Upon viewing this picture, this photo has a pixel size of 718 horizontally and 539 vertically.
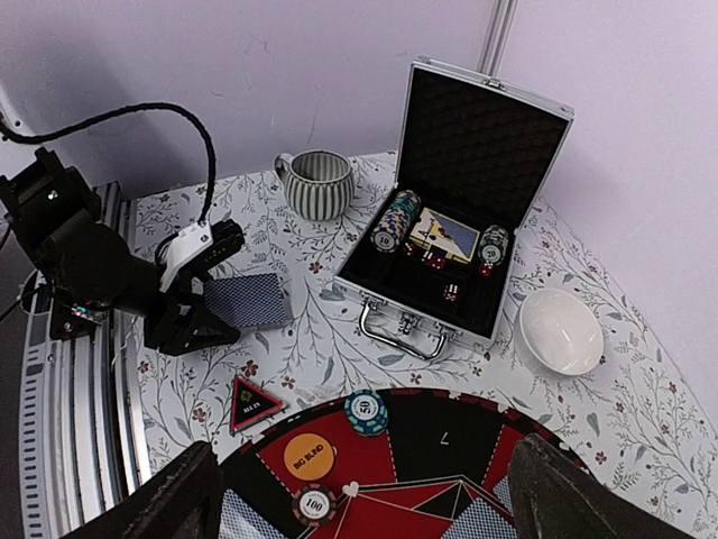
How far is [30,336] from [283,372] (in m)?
0.359

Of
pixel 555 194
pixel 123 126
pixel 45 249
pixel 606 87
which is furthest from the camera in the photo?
pixel 555 194

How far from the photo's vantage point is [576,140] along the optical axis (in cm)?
55.5

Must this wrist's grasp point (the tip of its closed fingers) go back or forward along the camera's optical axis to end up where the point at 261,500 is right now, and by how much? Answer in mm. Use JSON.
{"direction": "forward", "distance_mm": 215}

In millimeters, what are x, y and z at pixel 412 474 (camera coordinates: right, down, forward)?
(51, 205, 340)

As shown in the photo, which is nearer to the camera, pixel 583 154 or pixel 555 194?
pixel 583 154

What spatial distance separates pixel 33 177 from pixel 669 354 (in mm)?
821

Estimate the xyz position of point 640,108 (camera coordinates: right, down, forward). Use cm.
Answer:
(40.8, -23.2, 42.2)

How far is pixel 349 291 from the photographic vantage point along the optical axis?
45.4cm

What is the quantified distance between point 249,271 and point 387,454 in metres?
0.284

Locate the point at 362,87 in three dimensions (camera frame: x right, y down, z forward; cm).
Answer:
(0.4, -32.7, 64.5)

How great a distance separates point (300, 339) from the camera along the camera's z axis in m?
0.431

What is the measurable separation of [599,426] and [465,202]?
0.366 m

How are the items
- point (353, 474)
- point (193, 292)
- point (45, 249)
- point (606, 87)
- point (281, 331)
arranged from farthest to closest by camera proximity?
1. point (606, 87)
2. point (281, 331)
3. point (193, 292)
4. point (353, 474)
5. point (45, 249)

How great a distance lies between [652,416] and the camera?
38.8 centimetres

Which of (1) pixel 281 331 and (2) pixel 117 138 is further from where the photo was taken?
(2) pixel 117 138

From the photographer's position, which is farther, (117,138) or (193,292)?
(117,138)

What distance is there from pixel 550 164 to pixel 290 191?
0.349 m

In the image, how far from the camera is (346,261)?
0.471 metres

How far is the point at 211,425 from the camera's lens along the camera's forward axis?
353 millimetres

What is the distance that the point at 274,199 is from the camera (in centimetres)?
58.1

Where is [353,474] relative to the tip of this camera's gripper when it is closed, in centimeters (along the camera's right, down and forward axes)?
(-0.8, 14.9, 24.3)

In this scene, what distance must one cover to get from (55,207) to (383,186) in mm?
483

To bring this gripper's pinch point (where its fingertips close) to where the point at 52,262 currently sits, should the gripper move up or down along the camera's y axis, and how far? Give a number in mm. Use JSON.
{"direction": "up", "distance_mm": 57}

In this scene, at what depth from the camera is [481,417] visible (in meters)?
0.384

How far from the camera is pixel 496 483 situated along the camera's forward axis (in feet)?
1.101

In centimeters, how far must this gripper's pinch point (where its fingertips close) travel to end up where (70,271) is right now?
25.4
